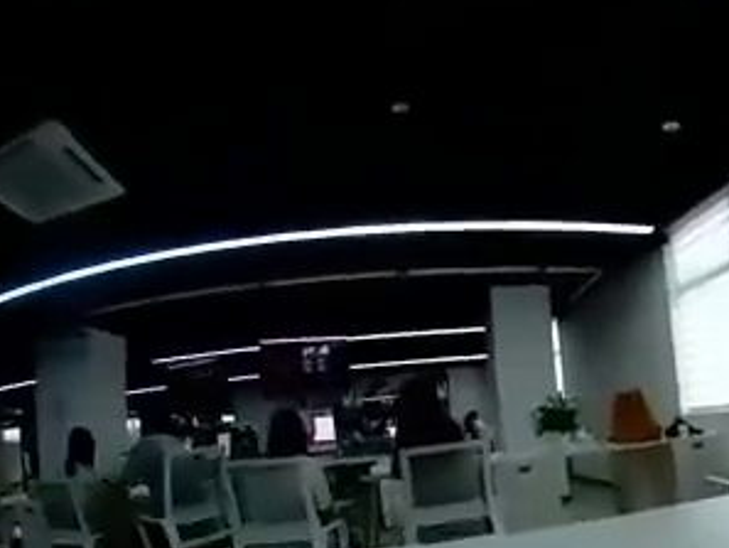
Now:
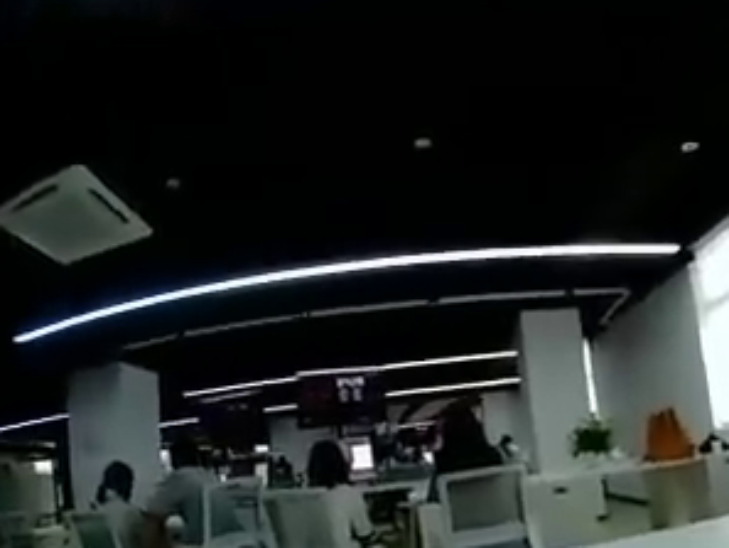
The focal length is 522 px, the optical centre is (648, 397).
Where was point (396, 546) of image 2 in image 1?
[357, 522]
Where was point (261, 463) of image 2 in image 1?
[224, 432]
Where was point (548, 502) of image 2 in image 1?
[512, 481]
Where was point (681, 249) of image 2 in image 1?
[655, 230]
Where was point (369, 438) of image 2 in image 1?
[332, 410]
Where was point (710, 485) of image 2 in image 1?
[676, 470]
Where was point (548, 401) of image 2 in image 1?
[514, 379]
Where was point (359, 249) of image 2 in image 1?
[331, 217]
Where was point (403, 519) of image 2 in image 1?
[365, 494]
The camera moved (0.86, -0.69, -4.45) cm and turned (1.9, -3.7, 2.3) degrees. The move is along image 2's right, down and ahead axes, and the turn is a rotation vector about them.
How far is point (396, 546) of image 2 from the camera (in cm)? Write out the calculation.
Match in image 1: (357, 522)
Lens distortion: too large to triangulate
Estimated depth ≈ 302.3 cm
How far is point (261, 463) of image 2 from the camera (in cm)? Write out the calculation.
Match in image 1: (224, 432)
Lens distortion: too large to triangulate
Estimated depth ≈ 287.6 cm
